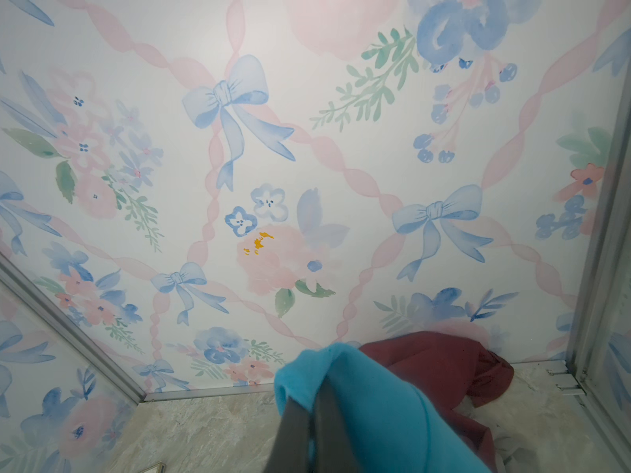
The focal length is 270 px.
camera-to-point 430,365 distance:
52.3cm
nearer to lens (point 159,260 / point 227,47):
point 227,47
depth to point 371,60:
36.0cm
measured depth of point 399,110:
38.6cm
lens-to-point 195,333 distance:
69.3cm
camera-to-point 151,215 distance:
52.6cm
